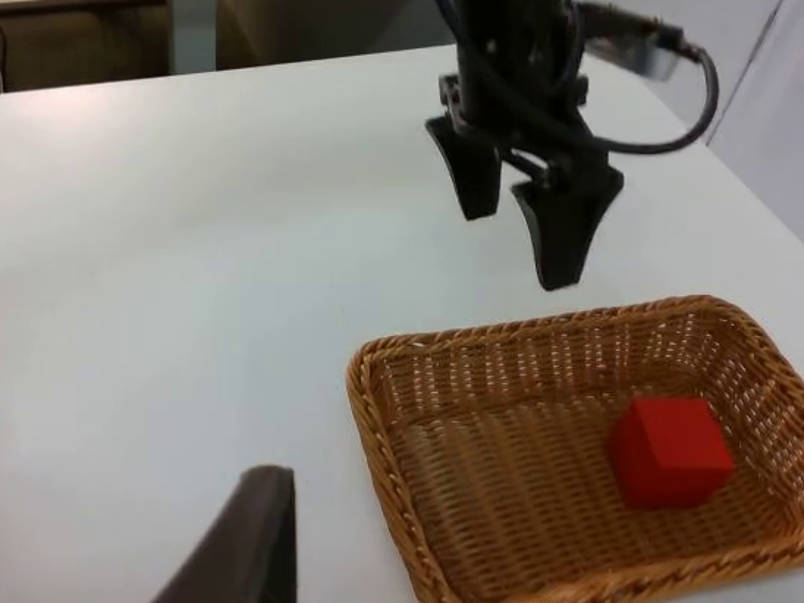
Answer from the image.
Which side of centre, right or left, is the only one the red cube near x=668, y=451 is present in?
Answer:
right
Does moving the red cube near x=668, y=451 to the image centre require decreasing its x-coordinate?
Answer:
yes
